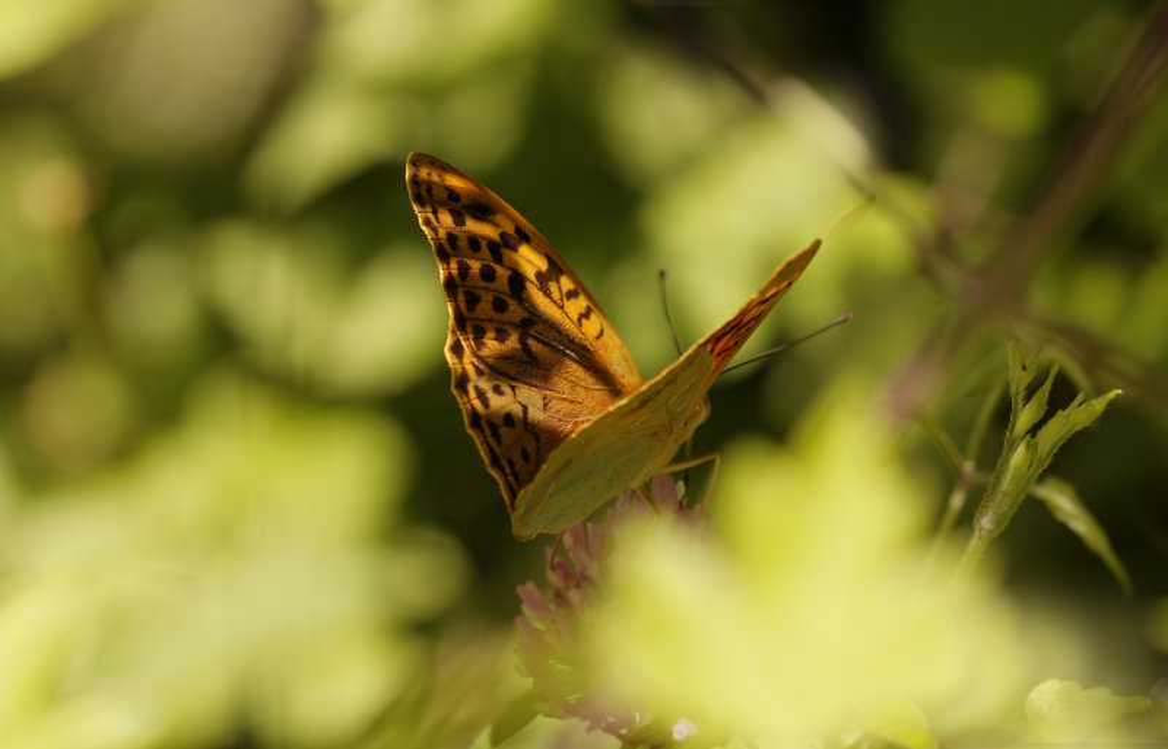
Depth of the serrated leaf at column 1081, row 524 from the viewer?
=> 14.2 cm
